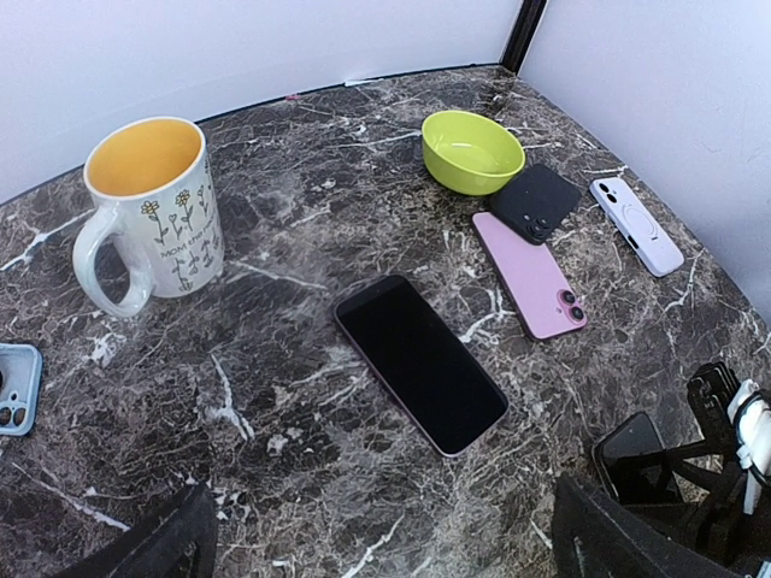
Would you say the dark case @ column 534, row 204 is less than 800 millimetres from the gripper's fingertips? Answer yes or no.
yes
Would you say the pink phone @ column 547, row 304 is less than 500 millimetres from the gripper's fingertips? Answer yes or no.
yes
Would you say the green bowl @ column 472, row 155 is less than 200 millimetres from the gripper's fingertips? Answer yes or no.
no
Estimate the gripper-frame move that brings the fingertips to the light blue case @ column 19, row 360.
left by 296 millimetres / down by 67 millimetres / forward by 140 millimetres
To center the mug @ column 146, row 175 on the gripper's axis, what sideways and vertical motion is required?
left by 179 millimetres / up by 56 millimetres
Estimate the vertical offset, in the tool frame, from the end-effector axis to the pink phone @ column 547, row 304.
down by 69 millimetres
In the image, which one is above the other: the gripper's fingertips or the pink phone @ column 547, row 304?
the pink phone @ column 547, row 304
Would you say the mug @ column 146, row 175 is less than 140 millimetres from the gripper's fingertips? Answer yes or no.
no
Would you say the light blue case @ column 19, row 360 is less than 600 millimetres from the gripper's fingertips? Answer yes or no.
yes
